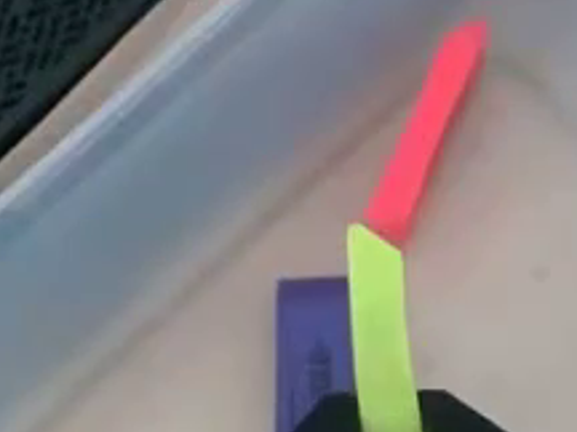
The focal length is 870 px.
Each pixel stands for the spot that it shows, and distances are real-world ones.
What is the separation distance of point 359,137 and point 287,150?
1.9 centimetres

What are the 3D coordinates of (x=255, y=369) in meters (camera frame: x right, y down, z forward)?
(-0.007, 0.032, 0.181)

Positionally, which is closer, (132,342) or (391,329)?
(391,329)

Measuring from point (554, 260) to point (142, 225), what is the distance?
0.281 feet

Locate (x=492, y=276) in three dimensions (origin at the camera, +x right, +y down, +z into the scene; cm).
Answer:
(4.3, 1.3, 18.2)

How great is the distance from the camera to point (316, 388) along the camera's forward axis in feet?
0.553

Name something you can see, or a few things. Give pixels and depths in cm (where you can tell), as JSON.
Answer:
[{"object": "yellow-green crayon", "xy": [380, 329]}, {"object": "red crayon", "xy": [434, 113], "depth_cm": 18.0}]

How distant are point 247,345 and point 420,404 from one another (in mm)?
86

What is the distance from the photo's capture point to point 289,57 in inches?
6.07

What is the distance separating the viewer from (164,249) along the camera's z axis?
0.579ft

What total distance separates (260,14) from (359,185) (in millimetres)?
61

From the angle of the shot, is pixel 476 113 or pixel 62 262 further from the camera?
pixel 476 113

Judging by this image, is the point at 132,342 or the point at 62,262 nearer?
the point at 62,262

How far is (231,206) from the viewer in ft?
0.603

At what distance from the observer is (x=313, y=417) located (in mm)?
95

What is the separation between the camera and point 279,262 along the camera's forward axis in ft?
0.615

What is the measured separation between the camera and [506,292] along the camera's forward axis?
0.180 m

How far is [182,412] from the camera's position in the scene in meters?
0.179
